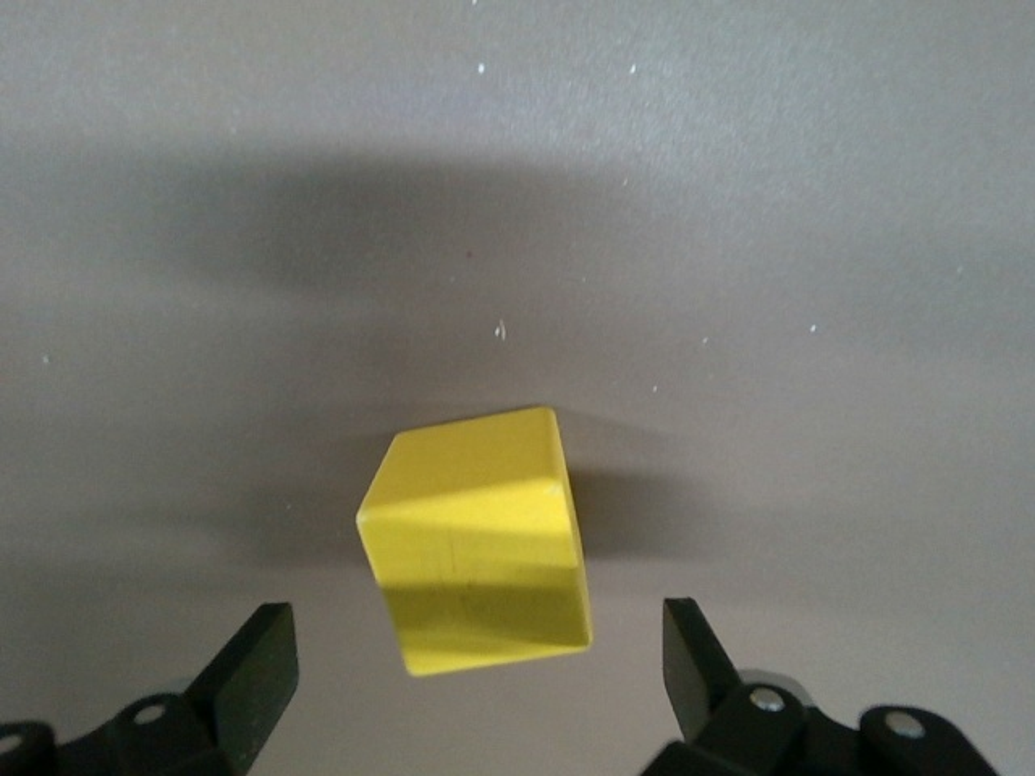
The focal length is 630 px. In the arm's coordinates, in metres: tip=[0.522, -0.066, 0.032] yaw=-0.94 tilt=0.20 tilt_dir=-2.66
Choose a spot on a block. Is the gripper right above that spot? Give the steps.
Block: pixel (474, 542)
Spot straight below the gripper: (480, 618)
Gap right in the picture ≈ 0.000 m
Gap up in the picture ≈ 0.029 m
Picture right, in the arm's axes = (cos(yaw), sin(yaw)) = (cos(-0.94), sin(-0.94)) = (0.590, -0.808)
Picture up, in the arm's axes = (-sin(yaw), cos(yaw)) = (0.808, 0.590)
Move = gap right × picture right + gap up × picture up = 0.000 × (0.590, -0.808) + 0.029 × (0.808, 0.590) = (0.023, 0.017) m
Goal = tip + move = (0.522, -0.066) + (0.023, 0.017) = (0.545, -0.049) m
Distance to move = √(0.023² + 0.017²) = 0.029 m
Lined up (within 0.02 m)? 0.029 ≥ 0.02, so no
